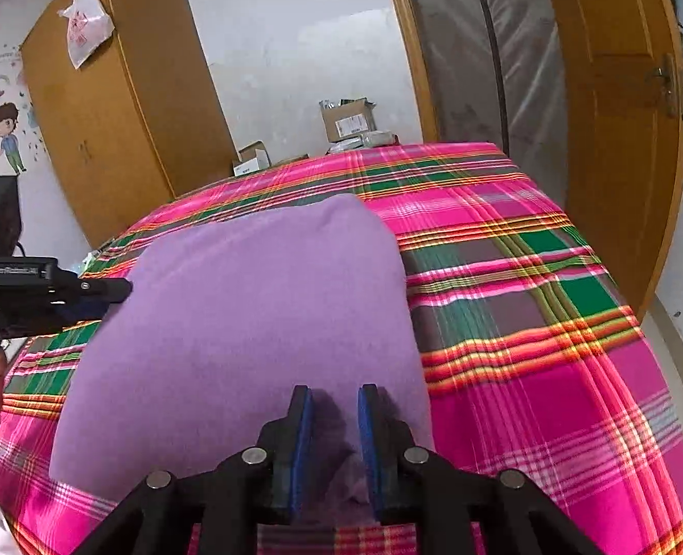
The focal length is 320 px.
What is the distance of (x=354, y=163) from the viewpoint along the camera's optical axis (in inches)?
21.29

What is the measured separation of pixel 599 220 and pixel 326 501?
5.006ft

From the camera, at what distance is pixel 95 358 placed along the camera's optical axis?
15.1 centimetres

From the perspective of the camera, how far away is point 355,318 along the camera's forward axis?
0.513 feet

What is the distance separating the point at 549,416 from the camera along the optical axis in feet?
0.388

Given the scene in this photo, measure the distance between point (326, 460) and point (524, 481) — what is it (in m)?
0.077

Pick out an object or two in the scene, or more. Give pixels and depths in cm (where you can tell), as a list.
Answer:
- wooden door [617,120]
- purple garment [257,321]: 16.0 cm
- wooden wardrobe [124,94]: 85.7 cm
- bed [545,363]: 14.4 cm

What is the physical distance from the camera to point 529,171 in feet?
4.979

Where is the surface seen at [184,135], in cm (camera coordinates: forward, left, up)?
(116.7, 67.5, 64.2)

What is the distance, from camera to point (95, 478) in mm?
102

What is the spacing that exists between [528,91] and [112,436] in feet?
6.328

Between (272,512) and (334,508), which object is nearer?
(272,512)

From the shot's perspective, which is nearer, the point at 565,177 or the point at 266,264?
the point at 266,264

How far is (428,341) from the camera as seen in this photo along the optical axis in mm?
178

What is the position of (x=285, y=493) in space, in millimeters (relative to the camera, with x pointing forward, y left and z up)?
(63, 14, -52)

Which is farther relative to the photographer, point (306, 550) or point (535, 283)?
point (535, 283)

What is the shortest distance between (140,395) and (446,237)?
260 millimetres

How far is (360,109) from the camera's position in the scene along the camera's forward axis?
47.80 inches
